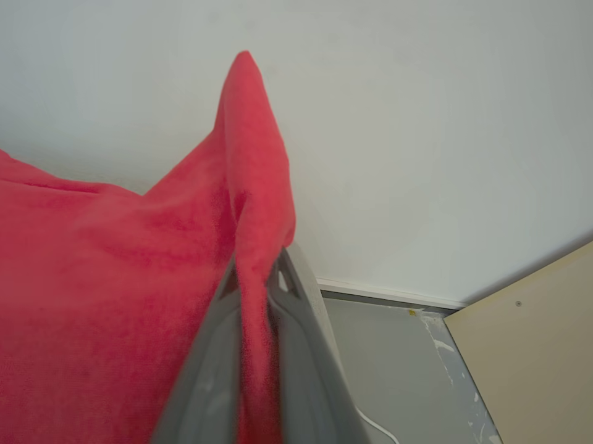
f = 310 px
[request] checking depth order, pixel (x=107, y=99) or pixel (x=328, y=96) nearer the camera?
A) pixel (x=328, y=96) B) pixel (x=107, y=99)
[reply] B
[request] What's the length of the vector from pixel (x=328, y=96) to pixel (x=107, y=99)?
A) 170.3 cm B) 87.9 cm C) 23.4 cm D) 45.4 cm
[reply] C
[request] Taking depth into account, what's the distance between pixel (x=103, y=19) and pixel (x=84, y=74)?
A) 26.4 cm B) 12.0 cm C) 58.0 cm D) 5.5 cm
[reply] D
[request] Could you estimate how much farther pixel (x=485, y=152) is from the camera than pixel (x=84, y=74)?
A) 18.6 cm B) 11.5 cm C) 30.2 cm
[reply] A
[request] What's the spatial distance between pixel (x=210, y=105) and pixel (x=394, y=178)?
A) 29.1 cm B) 9.9 cm C) 17.0 cm D) 5.8 cm
[reply] A
[request] Pixel (x=394, y=178) is less than 90 cm from camera, true?
A) Yes B) No
[reply] A
[request] Estimate the distance from the camera to pixel (x=210, y=105).
A) 140.7 cm B) 32.0 cm C) 67.1 cm
[reply] B
[request] Where along the depth axis is pixel (x=103, y=19), counting from the camera?
A) 12.3 cm B) 6.0 cm C) 52.2 cm D) 25.3 cm
[reply] D
